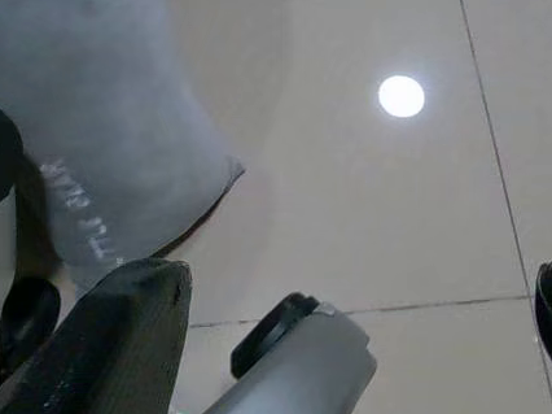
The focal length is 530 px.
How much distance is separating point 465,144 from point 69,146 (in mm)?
530

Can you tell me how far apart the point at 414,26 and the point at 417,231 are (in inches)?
13.41

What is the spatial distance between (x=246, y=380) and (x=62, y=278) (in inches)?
18.29

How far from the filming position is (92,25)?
0.484 meters

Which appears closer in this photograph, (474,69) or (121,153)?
(121,153)

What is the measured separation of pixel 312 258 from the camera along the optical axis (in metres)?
0.676

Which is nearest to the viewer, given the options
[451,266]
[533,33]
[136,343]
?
[136,343]

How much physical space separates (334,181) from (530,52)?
40.4 centimetres

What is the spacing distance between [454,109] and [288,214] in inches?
12.11

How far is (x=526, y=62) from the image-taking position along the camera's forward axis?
0.818 metres

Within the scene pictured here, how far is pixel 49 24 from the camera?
471 mm

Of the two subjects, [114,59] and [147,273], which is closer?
[147,273]

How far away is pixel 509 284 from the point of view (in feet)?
2.250

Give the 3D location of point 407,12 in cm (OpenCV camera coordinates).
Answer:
(20.8, -30.7, 83.5)

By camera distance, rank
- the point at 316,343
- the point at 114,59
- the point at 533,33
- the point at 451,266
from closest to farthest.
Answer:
the point at 316,343, the point at 114,59, the point at 451,266, the point at 533,33

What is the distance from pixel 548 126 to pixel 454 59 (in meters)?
0.179

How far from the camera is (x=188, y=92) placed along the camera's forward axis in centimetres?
58.8

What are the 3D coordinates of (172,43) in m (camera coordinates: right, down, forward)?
(-0.104, -0.165, 0.558)

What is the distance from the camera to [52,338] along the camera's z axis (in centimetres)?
7.0

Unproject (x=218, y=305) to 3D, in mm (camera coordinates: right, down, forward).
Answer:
(-70, 121, 652)

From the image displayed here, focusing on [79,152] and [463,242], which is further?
[463,242]

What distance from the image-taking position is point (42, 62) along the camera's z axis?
482 millimetres

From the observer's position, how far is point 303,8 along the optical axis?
2.721 ft
